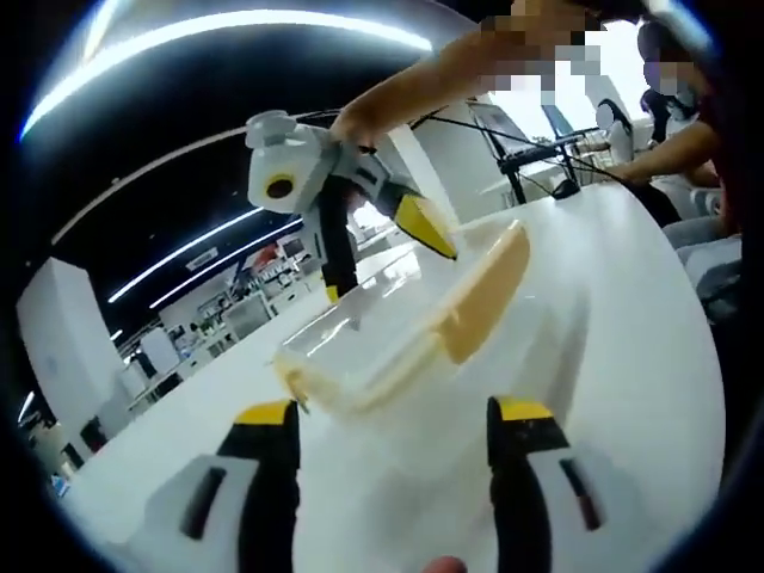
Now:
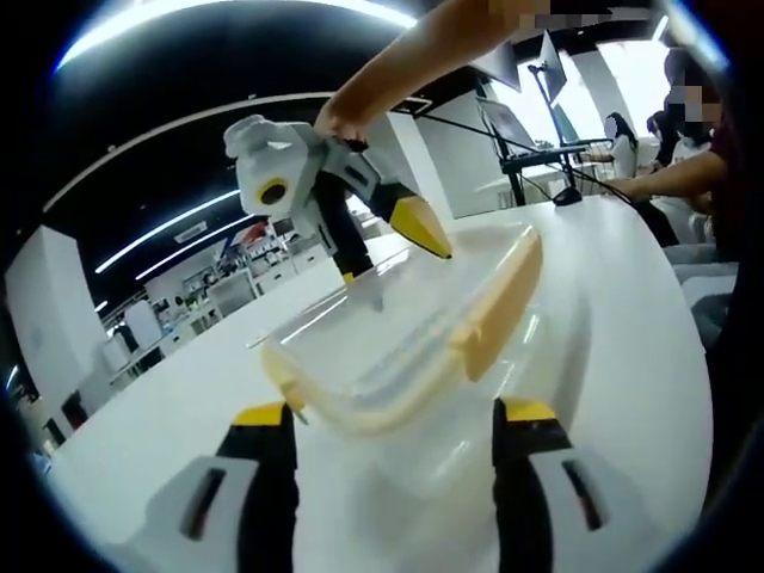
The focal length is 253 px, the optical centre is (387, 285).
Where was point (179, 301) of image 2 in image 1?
[194, 327]
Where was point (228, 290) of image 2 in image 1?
[243, 314]
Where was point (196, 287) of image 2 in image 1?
[211, 312]
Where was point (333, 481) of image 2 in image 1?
[338, 480]
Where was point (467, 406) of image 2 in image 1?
[464, 402]
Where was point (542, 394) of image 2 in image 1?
[538, 392]
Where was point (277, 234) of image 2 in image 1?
[288, 256]
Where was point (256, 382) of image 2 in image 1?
[270, 396]
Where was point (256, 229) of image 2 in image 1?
[266, 252]
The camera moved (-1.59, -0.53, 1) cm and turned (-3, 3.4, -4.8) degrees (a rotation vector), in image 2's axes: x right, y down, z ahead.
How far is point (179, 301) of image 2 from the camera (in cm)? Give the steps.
Same point in image 1: (194, 327)
Lens distortion: too large to triangulate
Depth by eye ≈ 409.0 cm
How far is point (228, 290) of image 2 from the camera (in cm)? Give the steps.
Same point in image 1: (243, 314)
Lens distortion: too large to triangulate
Depth by eye ≈ 186.7 cm
